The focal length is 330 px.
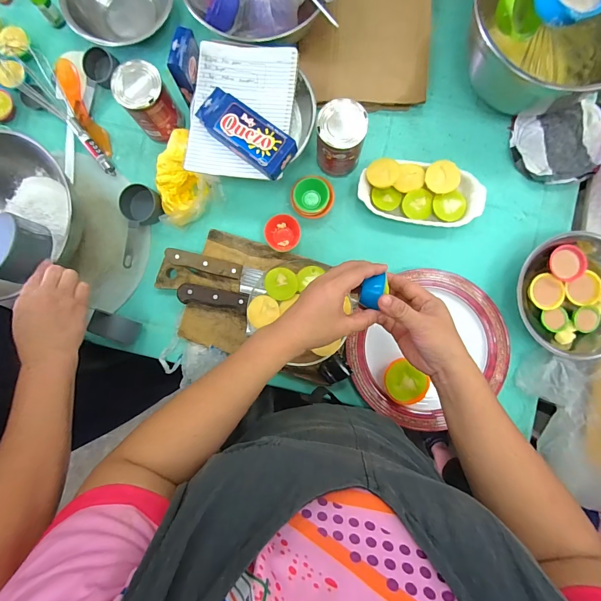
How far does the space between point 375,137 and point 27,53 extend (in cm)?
59.8

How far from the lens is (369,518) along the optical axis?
0.222 meters

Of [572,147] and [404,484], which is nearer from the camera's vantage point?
[404,484]

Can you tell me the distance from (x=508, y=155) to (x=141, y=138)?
2.081 ft

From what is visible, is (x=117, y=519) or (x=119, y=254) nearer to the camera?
(x=117, y=519)

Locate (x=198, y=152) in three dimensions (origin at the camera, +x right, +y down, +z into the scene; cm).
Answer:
(-15.3, -22.2, 50.3)

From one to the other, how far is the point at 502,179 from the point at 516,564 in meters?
0.555

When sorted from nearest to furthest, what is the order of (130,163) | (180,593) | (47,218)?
(180,593) → (47,218) → (130,163)

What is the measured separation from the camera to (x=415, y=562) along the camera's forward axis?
0.655 feet

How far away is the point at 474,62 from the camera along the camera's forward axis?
1.691 feet

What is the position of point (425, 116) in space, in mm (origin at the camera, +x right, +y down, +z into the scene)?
(218, -320, 581)

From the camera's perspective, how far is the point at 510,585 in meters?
0.193

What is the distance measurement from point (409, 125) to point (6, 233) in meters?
0.627

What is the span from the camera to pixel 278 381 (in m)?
0.547

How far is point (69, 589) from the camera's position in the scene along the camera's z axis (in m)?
0.183

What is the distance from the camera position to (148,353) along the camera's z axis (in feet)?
1.860

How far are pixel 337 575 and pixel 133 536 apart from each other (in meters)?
0.142

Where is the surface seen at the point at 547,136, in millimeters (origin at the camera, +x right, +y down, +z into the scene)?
(414, -275, 560)

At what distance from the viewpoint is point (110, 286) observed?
0.571m

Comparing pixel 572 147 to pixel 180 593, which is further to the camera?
pixel 572 147

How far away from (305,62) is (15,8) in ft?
1.750

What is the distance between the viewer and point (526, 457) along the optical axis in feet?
1.057

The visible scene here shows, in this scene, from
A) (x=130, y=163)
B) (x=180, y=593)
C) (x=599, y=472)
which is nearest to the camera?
(x=180, y=593)
